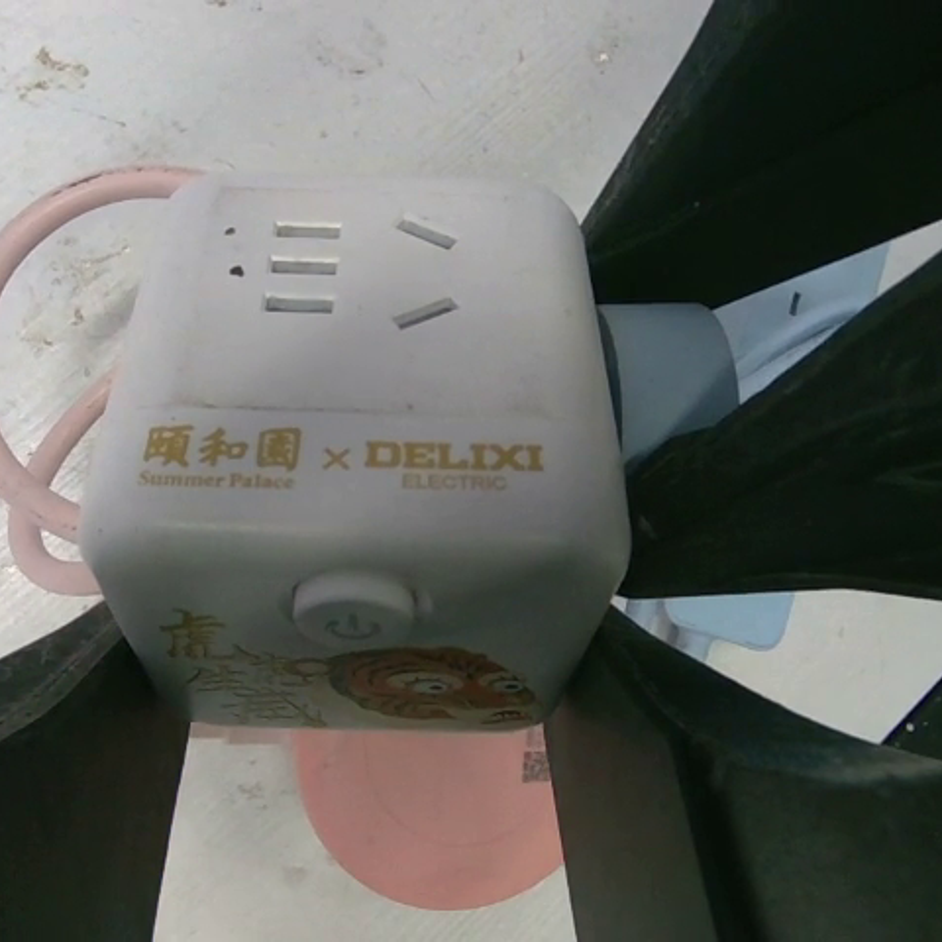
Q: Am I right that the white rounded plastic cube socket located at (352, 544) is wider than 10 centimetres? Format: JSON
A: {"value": false}
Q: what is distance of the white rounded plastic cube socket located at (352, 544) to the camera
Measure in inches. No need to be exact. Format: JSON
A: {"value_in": 3}
